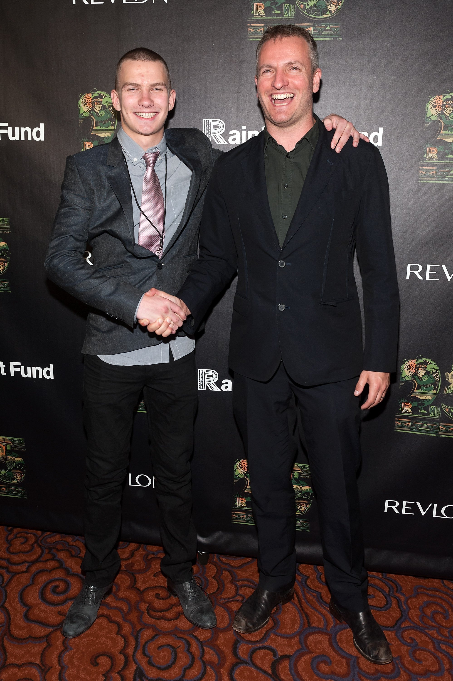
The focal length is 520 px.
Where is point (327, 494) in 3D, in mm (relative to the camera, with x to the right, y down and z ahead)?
(392, 594, 2016)

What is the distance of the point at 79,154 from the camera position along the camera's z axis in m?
1.92

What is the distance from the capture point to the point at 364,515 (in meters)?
2.54

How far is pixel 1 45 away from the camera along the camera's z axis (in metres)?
2.34

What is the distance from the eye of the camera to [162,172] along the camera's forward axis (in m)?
2.02

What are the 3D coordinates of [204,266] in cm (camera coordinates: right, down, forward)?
(-9, -30, 208)

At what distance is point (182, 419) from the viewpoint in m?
2.12

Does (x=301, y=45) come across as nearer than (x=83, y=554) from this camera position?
Yes

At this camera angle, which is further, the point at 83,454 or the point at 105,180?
the point at 83,454

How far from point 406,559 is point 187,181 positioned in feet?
6.64

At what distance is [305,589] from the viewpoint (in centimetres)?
236

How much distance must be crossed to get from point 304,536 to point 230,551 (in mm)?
381

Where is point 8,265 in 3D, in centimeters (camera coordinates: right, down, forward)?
(-106, -37, 255)

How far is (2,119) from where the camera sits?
7.90ft

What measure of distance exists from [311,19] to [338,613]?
2.44 metres

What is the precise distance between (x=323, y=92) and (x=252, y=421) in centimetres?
140

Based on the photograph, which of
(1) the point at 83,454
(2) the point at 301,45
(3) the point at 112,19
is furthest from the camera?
(1) the point at 83,454

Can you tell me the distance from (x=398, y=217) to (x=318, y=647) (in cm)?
178

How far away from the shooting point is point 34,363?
104 inches

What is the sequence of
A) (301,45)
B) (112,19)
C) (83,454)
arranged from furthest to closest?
(83,454) → (112,19) → (301,45)

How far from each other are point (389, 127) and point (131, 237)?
1174 millimetres

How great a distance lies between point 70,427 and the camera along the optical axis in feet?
8.79

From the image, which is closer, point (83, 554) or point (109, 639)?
point (109, 639)
